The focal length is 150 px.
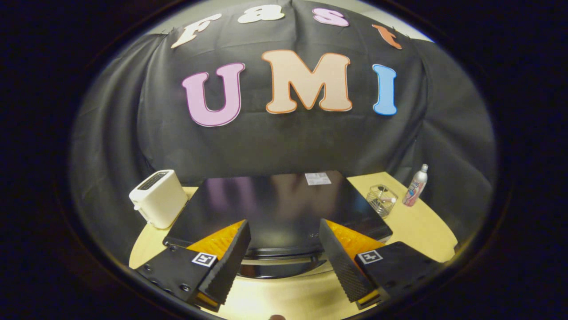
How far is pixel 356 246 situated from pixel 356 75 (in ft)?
2.34

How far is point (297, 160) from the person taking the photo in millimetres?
654

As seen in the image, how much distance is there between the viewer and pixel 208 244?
8.6 cm

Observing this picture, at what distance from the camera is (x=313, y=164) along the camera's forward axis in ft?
2.19

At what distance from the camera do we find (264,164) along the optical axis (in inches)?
25.65

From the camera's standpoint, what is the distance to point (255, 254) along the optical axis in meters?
0.14

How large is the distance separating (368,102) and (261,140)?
0.54 metres

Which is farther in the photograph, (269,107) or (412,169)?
(412,169)

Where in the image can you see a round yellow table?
(417, 226)

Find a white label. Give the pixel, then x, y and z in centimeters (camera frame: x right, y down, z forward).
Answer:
[317, 178], at (6.7, 3.4, 31.8)

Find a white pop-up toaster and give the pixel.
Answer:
(159,199)

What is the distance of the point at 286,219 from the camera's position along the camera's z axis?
206mm

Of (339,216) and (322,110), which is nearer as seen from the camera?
(339,216)

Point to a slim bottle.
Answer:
(415, 186)

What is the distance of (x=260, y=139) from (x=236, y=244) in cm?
54.0

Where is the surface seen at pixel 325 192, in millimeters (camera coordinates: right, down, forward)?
(73, 59, 267)

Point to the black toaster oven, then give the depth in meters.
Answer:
[274, 200], 0.251 meters

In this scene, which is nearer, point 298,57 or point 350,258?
point 350,258

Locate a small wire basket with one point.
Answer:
(382, 200)

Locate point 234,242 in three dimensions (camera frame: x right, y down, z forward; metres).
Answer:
(-0.042, 0.071, 0.097)

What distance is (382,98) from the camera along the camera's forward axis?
534 millimetres

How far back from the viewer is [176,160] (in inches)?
23.91

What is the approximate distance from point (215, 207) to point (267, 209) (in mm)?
95
